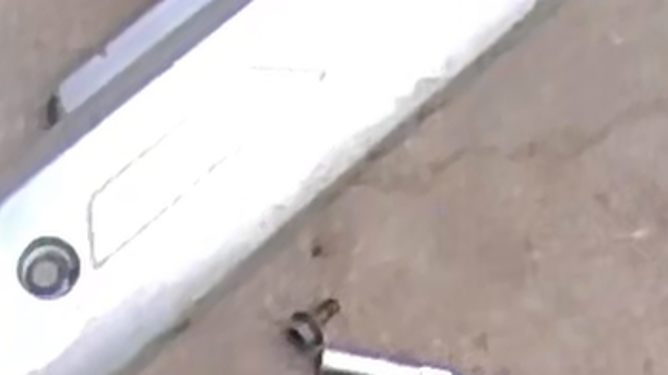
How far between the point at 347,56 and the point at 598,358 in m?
0.148

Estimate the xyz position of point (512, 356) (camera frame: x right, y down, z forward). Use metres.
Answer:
(0.067, 0.064, 0.531)

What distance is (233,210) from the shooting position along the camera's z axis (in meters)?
0.514

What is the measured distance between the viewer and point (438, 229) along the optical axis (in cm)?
54.0

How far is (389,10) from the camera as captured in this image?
52.9cm

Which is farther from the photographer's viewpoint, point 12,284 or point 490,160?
point 490,160

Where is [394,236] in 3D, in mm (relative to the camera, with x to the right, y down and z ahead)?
(23, 19, 537)

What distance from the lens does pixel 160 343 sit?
0.512 m

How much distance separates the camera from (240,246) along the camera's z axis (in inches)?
20.35

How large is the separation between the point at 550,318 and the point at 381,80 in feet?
0.365

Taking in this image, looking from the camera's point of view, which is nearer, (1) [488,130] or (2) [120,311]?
(2) [120,311]

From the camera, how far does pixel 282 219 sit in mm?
522

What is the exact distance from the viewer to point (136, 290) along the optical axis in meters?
0.501

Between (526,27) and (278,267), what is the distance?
0.138 m

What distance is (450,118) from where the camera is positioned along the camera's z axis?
1.799 feet

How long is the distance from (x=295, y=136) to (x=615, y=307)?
0.458ft

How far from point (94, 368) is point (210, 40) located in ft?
0.418

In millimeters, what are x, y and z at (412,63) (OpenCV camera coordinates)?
(30, -48, 535)

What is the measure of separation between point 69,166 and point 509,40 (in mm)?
180

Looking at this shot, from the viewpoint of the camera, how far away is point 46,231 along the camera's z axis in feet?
1.635
